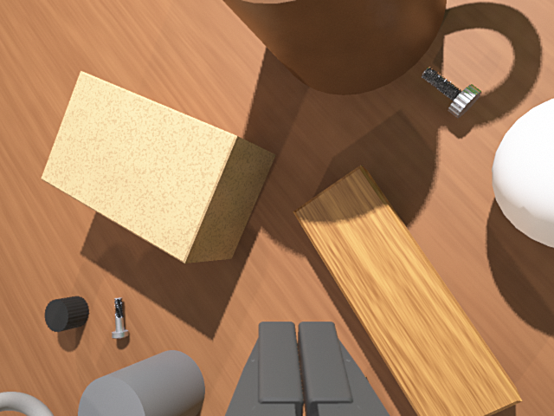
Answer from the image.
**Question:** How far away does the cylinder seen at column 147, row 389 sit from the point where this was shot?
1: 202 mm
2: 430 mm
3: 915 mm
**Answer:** 1

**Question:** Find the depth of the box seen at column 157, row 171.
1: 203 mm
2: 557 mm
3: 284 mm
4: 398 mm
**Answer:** 1

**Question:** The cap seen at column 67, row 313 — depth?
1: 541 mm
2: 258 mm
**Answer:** 2

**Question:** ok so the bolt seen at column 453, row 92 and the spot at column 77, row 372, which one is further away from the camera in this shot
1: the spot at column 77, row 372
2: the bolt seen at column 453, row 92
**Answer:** 1

